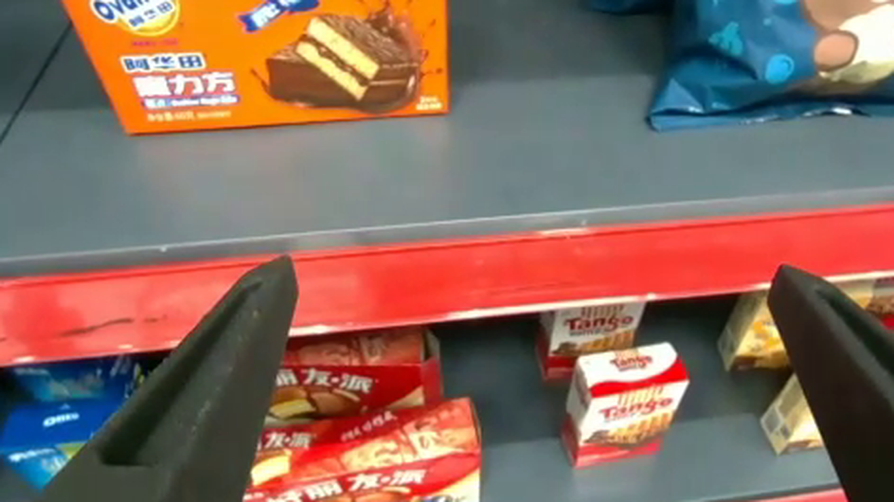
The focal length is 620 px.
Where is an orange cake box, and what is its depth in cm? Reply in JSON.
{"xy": [250, 35], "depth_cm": 29.3}
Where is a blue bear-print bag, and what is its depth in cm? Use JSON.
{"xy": [821, 35], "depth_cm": 30.4}
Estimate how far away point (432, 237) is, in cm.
28.3
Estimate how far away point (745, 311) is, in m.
0.650
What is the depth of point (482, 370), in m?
0.662
